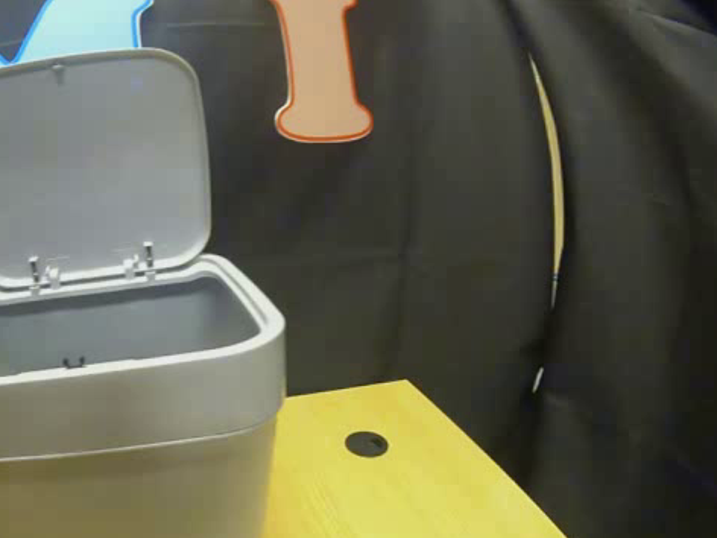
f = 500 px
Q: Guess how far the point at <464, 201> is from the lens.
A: Roughly 71.8 centimetres from the viewpoint.
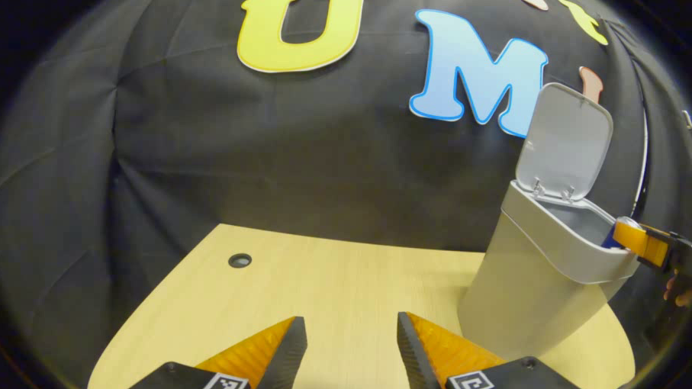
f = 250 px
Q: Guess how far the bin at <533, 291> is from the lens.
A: Roughly 20.4 centimetres from the viewpoint.
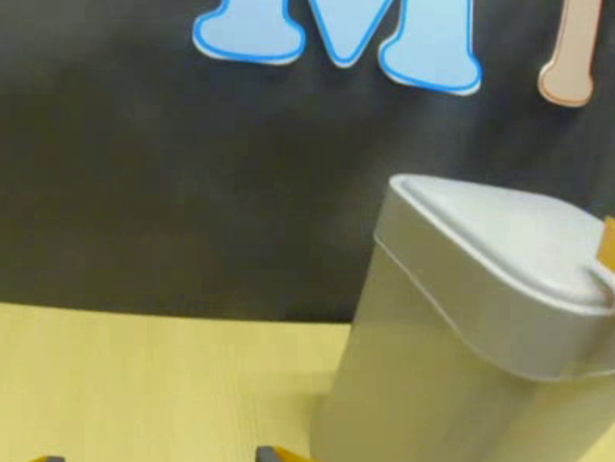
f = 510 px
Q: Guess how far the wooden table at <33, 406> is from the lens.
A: Roughly 41.7 centimetres from the viewpoint.
